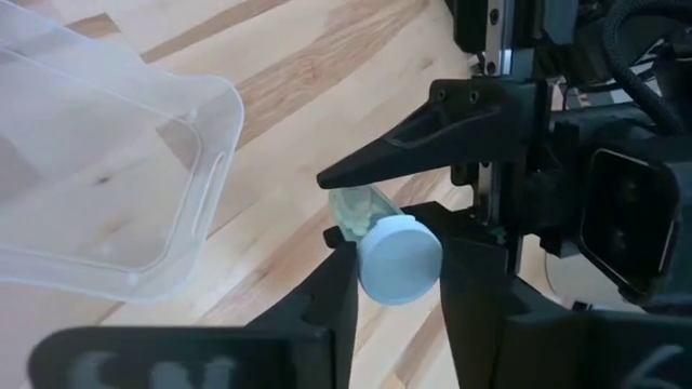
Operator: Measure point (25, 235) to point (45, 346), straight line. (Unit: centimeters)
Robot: About 24.8 centimeters apart.
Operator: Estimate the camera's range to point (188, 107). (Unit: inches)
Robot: It's about 11.0 inches away.
